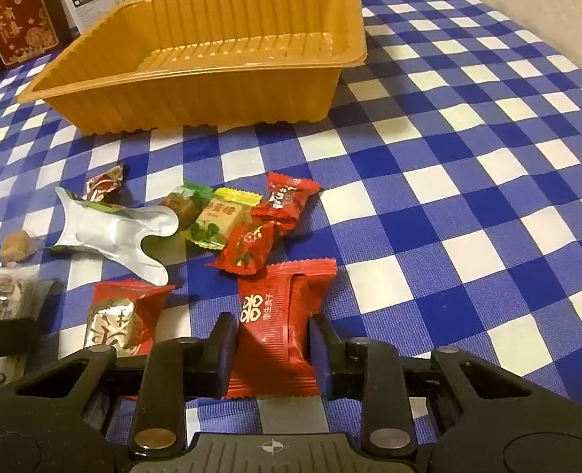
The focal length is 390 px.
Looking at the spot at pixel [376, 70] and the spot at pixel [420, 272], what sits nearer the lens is the spot at pixel [420, 272].
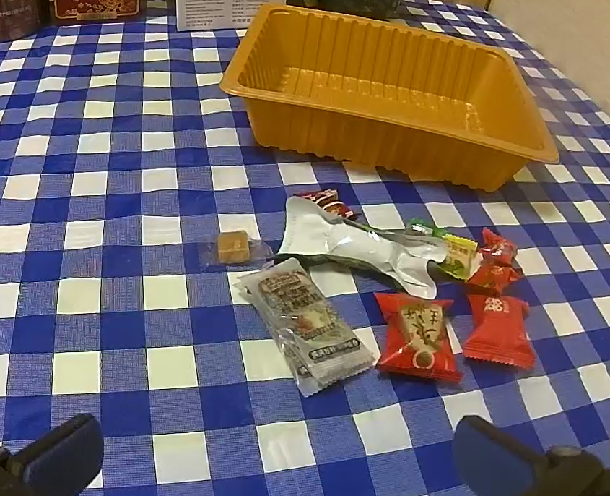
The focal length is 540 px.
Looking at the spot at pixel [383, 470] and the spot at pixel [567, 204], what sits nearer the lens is the spot at pixel [383, 470].
